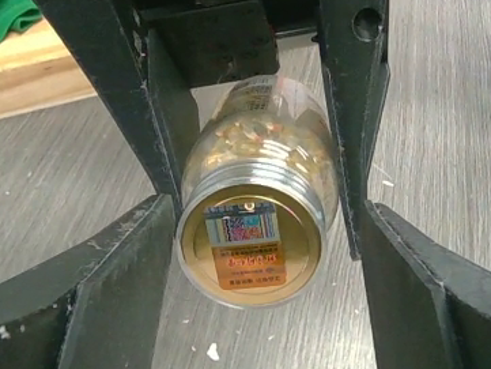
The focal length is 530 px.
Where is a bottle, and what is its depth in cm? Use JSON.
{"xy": [259, 183], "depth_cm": 13.4}
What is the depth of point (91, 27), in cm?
14.9
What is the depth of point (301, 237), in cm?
13.8
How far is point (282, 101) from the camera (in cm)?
18.4
